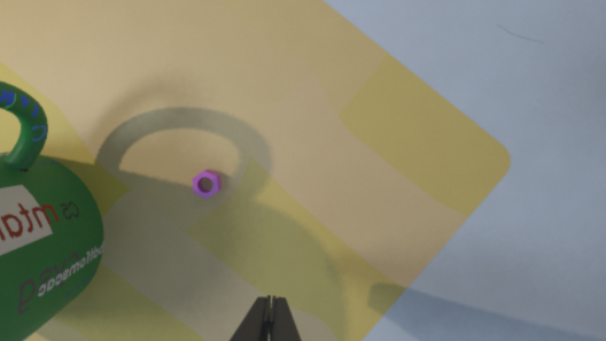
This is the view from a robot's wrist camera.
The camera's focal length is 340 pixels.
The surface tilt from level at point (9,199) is 88°.
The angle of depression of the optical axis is 82°.
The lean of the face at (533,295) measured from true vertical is 90°.
